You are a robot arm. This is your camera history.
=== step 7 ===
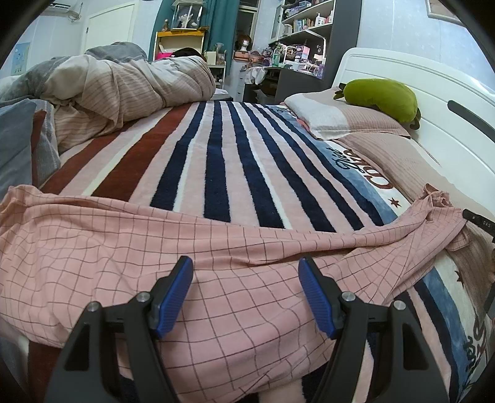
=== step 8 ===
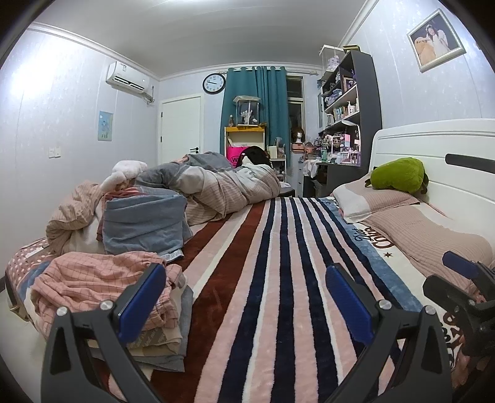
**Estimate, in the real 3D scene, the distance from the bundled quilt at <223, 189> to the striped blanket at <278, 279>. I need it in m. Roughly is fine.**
It's about 0.55 m.

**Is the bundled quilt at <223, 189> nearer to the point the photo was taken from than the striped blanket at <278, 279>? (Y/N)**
N.

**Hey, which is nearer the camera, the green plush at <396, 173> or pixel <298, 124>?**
Looks like the green plush at <396, 173>.

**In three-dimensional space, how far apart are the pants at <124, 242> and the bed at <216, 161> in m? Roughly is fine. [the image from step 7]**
About 0.23 m apart.

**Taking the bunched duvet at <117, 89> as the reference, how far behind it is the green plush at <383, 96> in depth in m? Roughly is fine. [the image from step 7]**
It's 0.17 m farther away.

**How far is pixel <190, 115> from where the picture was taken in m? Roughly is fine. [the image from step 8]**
Roughly 3.05 m from the viewpoint.

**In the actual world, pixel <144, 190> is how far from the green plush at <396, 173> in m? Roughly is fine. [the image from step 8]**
Just about 1.21 m.

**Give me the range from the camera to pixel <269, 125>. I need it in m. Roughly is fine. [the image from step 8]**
I'd estimate 2.85 m.

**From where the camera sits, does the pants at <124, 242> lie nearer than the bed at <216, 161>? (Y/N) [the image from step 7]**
Y.

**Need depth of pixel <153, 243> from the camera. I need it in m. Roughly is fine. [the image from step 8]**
Roughly 0.51 m from the viewpoint.

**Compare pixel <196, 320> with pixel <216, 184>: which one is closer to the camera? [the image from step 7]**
I'd say pixel <196, 320>.

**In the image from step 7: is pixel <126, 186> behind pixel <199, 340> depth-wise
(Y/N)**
Y.

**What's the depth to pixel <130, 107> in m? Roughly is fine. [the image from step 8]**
Approximately 2.31 m.

